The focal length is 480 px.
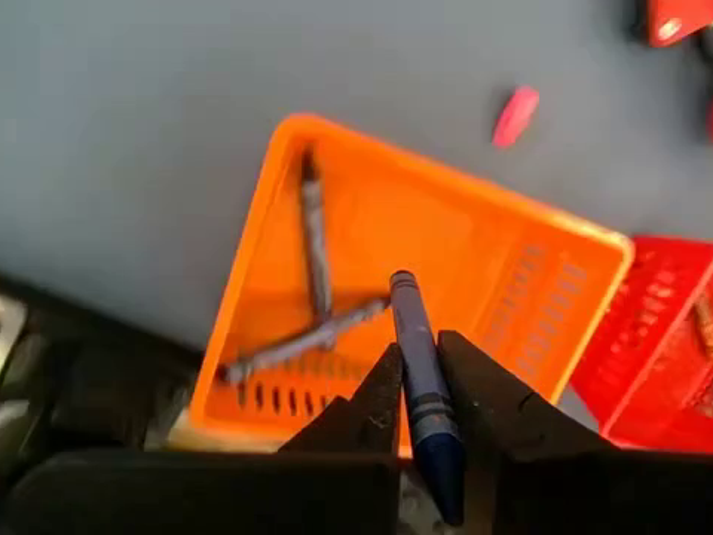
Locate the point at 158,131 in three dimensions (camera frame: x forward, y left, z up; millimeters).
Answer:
(182, 75, 52)

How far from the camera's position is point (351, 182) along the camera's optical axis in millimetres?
210

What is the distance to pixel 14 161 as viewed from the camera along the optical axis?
17.1cm

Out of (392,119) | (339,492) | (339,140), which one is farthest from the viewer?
(392,119)

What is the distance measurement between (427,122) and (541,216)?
0.068m

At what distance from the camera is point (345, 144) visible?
5.90 inches

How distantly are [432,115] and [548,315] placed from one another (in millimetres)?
105

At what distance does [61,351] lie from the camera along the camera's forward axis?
178 millimetres

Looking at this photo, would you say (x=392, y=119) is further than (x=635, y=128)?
No

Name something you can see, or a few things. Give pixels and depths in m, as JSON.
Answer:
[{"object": "orange bin", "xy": [364, 254], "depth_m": 0.224}, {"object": "dark blue-grey crayon", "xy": [416, 370], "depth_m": 0.087}]

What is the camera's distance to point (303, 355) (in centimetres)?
22.1

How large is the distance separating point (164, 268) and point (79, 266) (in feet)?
0.105

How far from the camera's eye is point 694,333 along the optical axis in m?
0.291

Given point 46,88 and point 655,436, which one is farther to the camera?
point 655,436

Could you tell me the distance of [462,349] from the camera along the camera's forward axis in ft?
0.306

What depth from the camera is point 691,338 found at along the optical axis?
0.293 meters

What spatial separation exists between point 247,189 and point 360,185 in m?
0.049

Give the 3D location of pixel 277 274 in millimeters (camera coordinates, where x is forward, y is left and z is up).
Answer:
(213, 35, -3)
